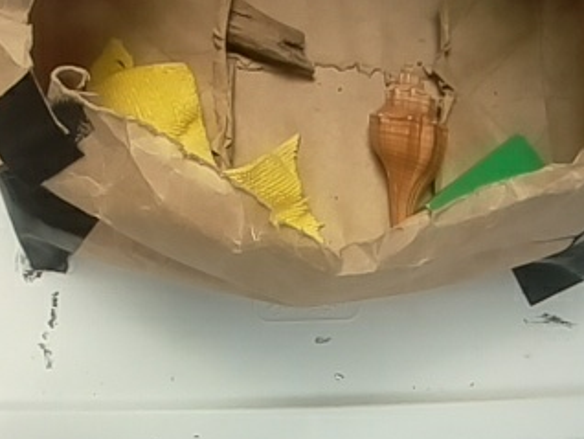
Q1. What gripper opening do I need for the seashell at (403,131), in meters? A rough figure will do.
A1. 0.03 meters.

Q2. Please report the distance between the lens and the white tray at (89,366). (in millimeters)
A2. 288 millimeters.

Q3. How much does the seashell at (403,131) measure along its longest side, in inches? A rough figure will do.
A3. 2 inches.

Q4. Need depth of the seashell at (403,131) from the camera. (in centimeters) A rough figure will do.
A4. 28 centimeters.

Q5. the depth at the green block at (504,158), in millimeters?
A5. 283 millimeters.

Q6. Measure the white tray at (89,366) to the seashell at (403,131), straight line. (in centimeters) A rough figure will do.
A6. 18 centimeters.

